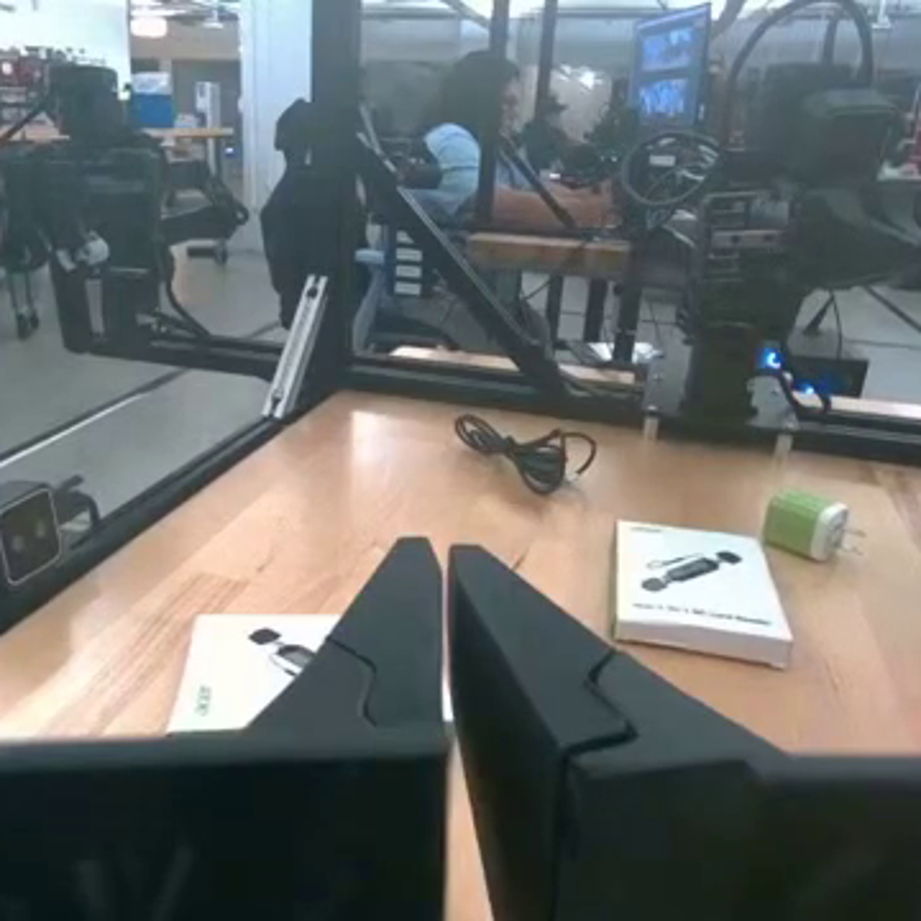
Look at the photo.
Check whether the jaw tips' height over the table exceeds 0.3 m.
No.
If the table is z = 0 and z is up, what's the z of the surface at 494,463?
0.000 m.
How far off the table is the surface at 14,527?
0.043 m.
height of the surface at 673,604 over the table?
0.015 m.
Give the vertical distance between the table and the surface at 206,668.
0.015 m.
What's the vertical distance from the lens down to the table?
0.241 m.
